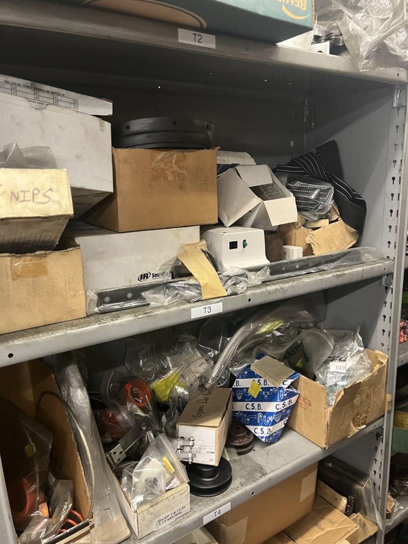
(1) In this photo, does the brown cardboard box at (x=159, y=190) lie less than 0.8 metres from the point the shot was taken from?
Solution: no
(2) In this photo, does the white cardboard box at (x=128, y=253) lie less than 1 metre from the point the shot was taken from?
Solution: no
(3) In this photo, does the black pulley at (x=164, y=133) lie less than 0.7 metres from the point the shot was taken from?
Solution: no
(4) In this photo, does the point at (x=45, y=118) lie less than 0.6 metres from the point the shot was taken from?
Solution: no
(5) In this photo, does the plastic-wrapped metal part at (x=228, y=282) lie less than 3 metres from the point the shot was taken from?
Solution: yes
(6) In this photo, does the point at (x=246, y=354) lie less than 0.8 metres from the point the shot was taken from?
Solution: no
